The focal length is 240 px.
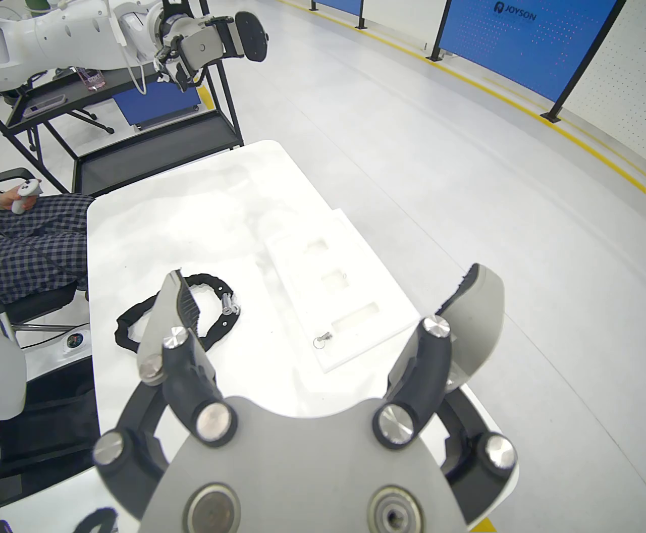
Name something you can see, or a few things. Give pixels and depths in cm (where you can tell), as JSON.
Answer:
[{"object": "key", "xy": [321, 339], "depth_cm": 42.5}, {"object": "black metal cart", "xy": [152, 136], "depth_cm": 118.9}, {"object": "controller", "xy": [24, 193]}]

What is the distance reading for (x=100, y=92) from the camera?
0.77 metres

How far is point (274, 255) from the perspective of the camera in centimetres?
51.9

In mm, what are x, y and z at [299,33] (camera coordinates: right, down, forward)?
(-208, -2914, 2995)

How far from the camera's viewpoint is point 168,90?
166.9 centimetres

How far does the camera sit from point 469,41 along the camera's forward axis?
6.879 feet

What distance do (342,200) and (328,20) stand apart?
11.636 feet

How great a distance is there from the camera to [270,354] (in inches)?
17.72

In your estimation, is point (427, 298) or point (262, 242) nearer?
point (262, 242)

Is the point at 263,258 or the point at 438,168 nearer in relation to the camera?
the point at 263,258

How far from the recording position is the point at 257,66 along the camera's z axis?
2.48 meters

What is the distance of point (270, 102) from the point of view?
6.793 ft

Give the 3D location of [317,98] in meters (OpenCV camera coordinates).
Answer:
(0.017, -1.408, 2.101)

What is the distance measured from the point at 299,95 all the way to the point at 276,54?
40.68 inches

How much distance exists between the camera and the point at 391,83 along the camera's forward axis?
2230mm

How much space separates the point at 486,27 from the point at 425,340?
10.350ft

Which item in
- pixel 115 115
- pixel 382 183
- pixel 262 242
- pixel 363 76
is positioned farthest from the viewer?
pixel 363 76
